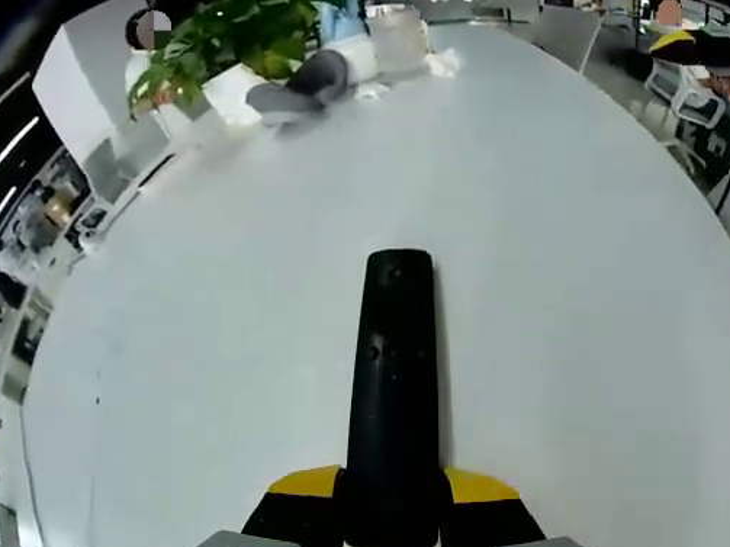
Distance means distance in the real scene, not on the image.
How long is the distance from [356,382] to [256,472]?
0.081 m

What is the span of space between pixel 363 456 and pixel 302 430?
0.171ft

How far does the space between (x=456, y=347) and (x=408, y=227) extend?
0.094 meters

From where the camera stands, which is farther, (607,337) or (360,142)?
(360,142)

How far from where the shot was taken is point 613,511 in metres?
0.070

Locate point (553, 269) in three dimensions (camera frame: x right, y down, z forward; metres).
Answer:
(0.110, -0.006, 0.156)

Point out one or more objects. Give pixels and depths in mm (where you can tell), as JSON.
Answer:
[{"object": "black remote control", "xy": [392, 392], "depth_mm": 116}, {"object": "leafy potted plant", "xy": [243, 29]}, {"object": "clear plastic bag", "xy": [398, 41]}, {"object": "white table", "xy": [598, 305], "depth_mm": 134}]

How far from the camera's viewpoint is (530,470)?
9.8cm

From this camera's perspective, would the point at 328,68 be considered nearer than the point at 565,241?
No

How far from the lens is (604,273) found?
144 mm

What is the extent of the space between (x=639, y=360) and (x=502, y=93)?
0.364 metres

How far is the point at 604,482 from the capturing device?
0.081m

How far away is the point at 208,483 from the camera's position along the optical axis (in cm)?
13.4

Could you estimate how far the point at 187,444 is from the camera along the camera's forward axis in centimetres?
15.4

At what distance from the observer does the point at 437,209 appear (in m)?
0.211

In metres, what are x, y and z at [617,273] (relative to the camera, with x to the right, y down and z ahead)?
(0.152, -0.006, 0.141)

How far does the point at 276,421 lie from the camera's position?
5.85 inches
